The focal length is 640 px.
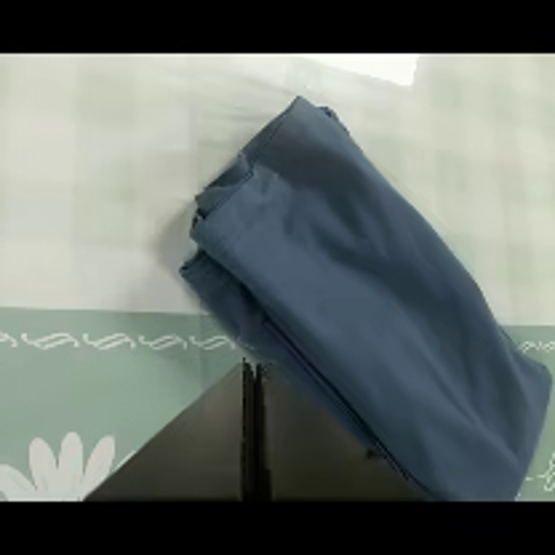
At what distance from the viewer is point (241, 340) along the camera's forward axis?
424 millimetres

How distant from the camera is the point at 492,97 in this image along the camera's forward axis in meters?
0.609

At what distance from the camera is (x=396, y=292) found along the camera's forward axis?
451 millimetres

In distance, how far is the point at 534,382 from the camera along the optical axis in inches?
20.67

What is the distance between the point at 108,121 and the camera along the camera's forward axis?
404mm

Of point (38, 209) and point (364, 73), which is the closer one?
point (38, 209)

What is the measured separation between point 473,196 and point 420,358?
18.9 centimetres

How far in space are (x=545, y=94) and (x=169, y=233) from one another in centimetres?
44.4

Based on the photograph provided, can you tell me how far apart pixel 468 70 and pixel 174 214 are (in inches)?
13.31

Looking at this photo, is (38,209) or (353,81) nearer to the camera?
(38,209)

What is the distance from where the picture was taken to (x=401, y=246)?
17.51 inches

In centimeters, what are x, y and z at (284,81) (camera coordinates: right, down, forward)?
(0.5, -14.7, 48.3)

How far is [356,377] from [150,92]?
231mm

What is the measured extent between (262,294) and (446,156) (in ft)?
0.842

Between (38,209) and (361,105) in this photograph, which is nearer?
(38,209)

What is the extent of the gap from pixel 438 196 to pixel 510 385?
16.7 cm

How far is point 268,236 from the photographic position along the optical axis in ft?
1.336

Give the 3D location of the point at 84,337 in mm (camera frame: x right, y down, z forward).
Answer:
(-113, 35, 372)

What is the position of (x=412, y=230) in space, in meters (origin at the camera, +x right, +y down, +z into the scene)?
(0.093, -0.032, 0.447)

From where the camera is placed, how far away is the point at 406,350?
448mm

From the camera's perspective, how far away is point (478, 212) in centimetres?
57.1
